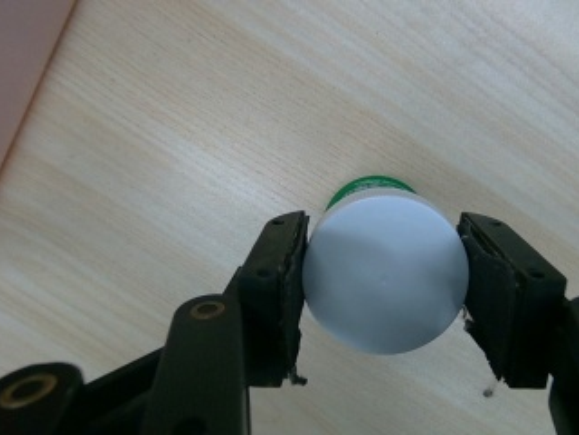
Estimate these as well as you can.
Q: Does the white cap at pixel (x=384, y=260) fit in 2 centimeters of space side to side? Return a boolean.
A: False
